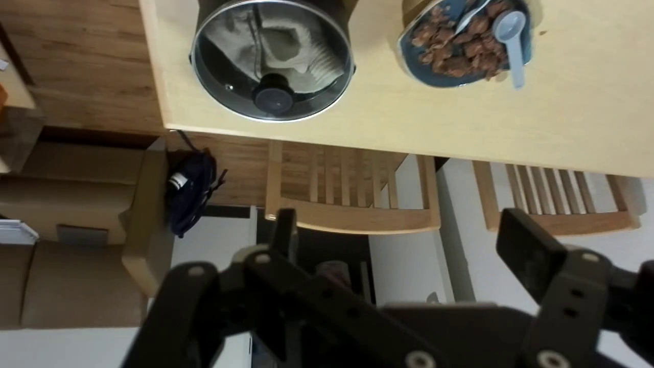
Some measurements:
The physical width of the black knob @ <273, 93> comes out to 49 mm.
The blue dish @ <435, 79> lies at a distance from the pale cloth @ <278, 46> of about 270 mm.
